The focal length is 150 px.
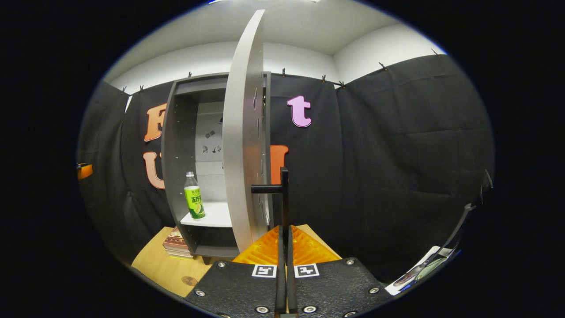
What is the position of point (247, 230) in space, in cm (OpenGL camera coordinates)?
(-3.4, -7.3, -11.7)

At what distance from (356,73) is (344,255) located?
80.48 inches

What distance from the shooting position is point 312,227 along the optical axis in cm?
104.3

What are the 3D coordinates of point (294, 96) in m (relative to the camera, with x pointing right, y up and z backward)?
(0.086, 0.569, -0.975)

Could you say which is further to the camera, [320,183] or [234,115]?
[320,183]

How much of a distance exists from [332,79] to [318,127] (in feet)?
2.245

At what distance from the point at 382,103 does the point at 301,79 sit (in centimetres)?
68.2

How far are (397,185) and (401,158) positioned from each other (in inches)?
7.30

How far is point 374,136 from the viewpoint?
2.750ft

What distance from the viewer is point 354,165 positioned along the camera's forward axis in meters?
1.033

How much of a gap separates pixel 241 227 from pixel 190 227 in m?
0.521

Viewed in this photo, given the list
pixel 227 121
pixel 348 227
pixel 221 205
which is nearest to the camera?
pixel 227 121

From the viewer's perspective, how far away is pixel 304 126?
3.316 feet

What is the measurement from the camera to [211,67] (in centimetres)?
84.3

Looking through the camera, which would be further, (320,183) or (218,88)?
(320,183)

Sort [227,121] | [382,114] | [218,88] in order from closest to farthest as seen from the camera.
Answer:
1. [227,121]
2. [218,88]
3. [382,114]

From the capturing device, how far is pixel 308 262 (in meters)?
0.070

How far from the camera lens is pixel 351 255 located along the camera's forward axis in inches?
34.48

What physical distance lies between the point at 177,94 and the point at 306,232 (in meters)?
1.144

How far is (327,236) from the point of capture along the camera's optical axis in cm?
107.8

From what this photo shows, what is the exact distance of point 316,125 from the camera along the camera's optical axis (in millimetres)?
1041

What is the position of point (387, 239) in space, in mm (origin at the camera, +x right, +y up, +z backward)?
(705, -591, -615)

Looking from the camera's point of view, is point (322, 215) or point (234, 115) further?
point (322, 215)
